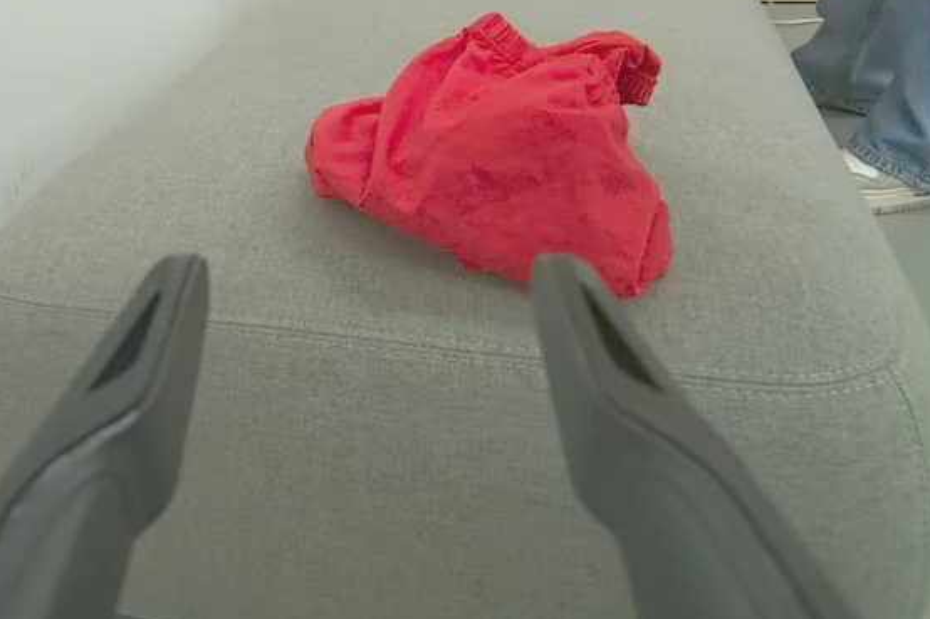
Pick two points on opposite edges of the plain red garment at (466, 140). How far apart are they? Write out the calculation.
Real size ≈ 17.7 cm
Edge pixels: (319, 117), (643, 168)
Apparent size = √((643 − 319)² + (168 − 117)²) = 328 px
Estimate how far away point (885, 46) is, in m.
1.203
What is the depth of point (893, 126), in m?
1.111
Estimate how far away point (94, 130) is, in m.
0.995
